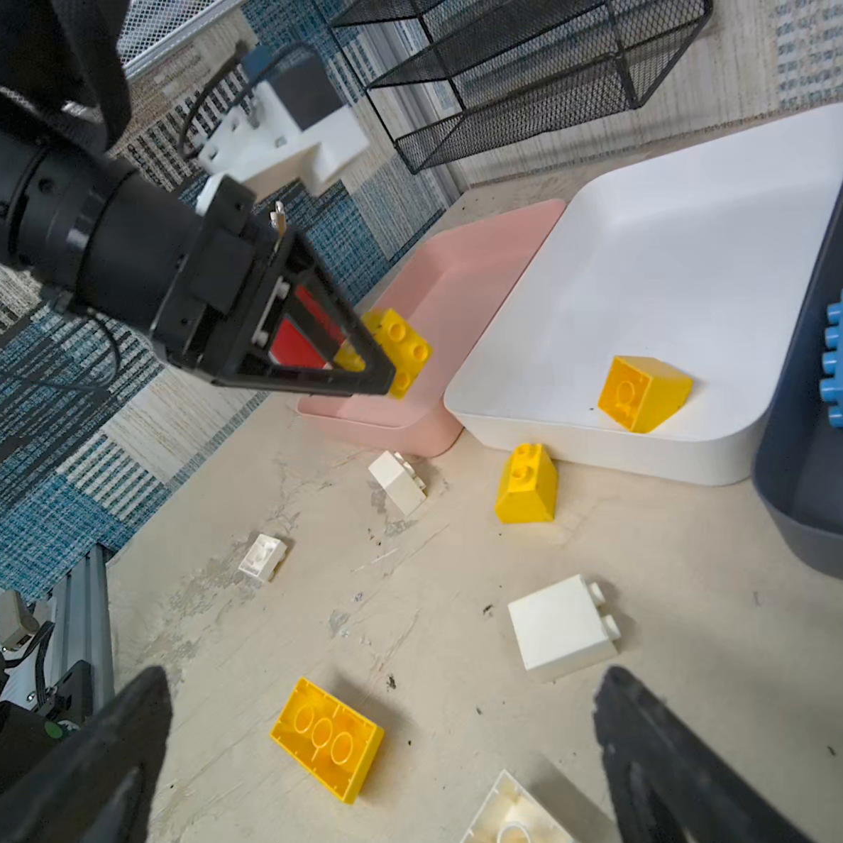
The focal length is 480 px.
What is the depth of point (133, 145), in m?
0.566
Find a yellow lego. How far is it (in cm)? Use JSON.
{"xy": [329, 737], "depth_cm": 24.0}
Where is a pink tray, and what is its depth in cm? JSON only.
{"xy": [461, 273], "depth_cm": 55.1}
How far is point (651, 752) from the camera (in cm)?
7.5
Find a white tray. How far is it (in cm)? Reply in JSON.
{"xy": [670, 270], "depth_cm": 35.0}
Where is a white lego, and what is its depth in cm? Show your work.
Pixel: (565, 634)
Edge pixels: (520, 647), (599, 613)
Apparent size = √((599 - 520)² + (647 - 613)²) = 86 px
Actual size ≈ 3.8 cm
Depth = focal length · actual size / apparent size = 480 · 3.8 / 86 = 21.2 cm
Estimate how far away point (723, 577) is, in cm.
20.7
